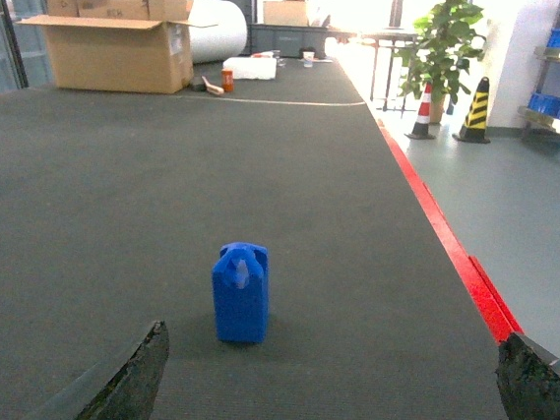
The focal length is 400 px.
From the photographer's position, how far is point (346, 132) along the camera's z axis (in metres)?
1.081

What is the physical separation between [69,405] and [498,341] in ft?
1.277

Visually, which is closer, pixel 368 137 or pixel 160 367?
pixel 160 367

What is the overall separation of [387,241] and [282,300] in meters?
0.206

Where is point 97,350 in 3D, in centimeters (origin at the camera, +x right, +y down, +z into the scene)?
(-16.9, 13.1, 36.3)

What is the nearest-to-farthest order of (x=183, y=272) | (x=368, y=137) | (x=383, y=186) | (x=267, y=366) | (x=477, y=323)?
1. (x=267, y=366)
2. (x=477, y=323)
3. (x=183, y=272)
4. (x=383, y=186)
5. (x=368, y=137)

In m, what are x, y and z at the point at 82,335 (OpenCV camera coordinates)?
(-0.193, 0.123, 0.383)

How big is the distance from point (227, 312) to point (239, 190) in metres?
0.394

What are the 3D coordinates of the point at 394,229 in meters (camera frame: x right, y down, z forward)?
(0.175, 0.030, 0.593)

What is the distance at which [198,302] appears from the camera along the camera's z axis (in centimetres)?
42.6

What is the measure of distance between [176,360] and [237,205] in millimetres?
347

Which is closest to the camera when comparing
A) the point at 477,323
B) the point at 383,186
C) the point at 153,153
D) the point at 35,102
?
the point at 477,323

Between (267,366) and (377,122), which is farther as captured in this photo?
(377,122)

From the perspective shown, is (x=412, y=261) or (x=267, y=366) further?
(x=412, y=261)

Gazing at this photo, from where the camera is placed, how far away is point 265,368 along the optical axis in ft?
1.125

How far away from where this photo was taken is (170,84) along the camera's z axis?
149.6 cm

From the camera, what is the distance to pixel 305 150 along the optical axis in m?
0.946

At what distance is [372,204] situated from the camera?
26.89 inches

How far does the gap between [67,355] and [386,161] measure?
0.729 m

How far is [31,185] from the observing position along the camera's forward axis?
0.714m

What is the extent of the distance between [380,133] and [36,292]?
2.965 ft

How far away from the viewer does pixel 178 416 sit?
0.984 feet

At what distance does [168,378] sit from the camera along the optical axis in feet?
1.092
